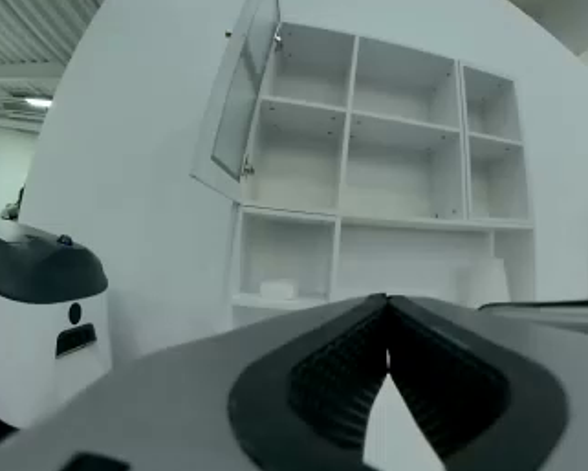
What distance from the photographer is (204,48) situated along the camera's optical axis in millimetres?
1052

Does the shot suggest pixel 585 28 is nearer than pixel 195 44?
No

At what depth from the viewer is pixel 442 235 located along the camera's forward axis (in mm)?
989

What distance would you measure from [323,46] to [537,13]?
5172 mm

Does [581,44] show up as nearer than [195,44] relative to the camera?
No

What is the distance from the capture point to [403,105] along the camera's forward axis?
3.264ft

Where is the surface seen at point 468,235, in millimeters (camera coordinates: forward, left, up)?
(986, -689, -32)

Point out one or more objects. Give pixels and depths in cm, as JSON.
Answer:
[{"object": "tissues", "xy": [281, 288], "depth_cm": 82.8}]

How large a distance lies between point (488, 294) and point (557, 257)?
0.598m

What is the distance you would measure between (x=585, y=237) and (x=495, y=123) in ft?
2.832

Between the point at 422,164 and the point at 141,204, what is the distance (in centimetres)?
110.0

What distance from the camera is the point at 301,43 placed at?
34.72 inches

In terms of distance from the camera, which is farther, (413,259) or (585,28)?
(585,28)

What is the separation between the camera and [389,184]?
39.49 inches

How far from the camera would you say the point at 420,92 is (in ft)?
3.261

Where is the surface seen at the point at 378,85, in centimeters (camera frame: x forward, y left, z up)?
(99.9, -32.8, 62.3)

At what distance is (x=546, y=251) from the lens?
3.175ft

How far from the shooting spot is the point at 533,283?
29.69 inches
